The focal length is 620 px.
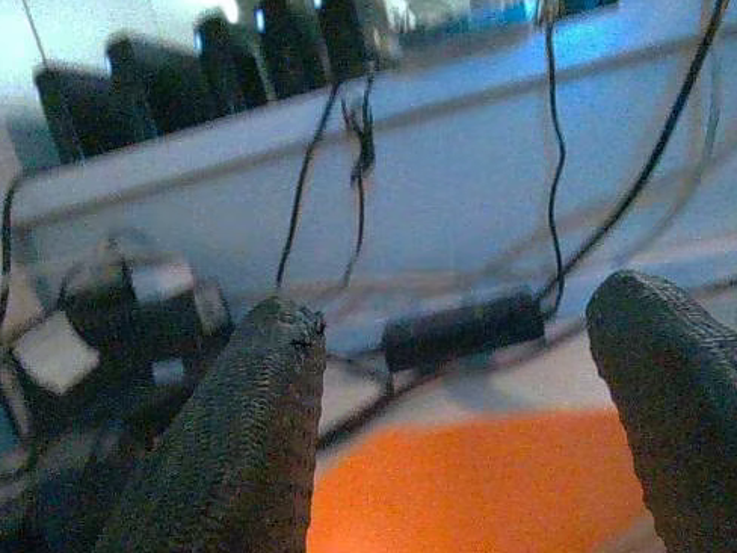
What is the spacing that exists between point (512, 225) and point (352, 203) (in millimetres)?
137

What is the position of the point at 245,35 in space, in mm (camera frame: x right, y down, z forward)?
(-118, -232, 592)

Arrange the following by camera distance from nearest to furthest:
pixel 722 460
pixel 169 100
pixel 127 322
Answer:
pixel 722 460, pixel 127 322, pixel 169 100

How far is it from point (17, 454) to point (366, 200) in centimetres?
36.6

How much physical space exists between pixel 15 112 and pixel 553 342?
1.945 ft

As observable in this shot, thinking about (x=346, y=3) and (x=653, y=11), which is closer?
(x=653, y=11)

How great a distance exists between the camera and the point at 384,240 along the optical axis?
526 mm

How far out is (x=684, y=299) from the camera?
0.276 ft

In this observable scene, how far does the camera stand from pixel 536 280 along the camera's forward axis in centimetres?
49.6

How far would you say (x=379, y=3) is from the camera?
599 millimetres

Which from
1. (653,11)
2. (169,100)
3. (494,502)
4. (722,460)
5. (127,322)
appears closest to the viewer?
(722,460)

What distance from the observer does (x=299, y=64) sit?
0.58 metres

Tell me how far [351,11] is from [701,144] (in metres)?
0.31

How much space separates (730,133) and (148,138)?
0.51 metres

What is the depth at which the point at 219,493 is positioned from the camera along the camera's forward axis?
6.3 centimetres

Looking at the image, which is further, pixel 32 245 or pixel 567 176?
pixel 32 245

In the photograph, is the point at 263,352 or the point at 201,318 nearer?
the point at 263,352

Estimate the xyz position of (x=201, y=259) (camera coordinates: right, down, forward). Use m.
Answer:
(-0.155, -0.016, 0.578)

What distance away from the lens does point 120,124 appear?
0.61 meters

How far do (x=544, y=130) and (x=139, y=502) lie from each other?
457 mm

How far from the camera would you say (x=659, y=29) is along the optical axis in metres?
0.43

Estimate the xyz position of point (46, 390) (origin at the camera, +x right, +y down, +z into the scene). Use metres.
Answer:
(-0.241, 0.086, 0.471)

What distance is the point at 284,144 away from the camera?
20.51 inches
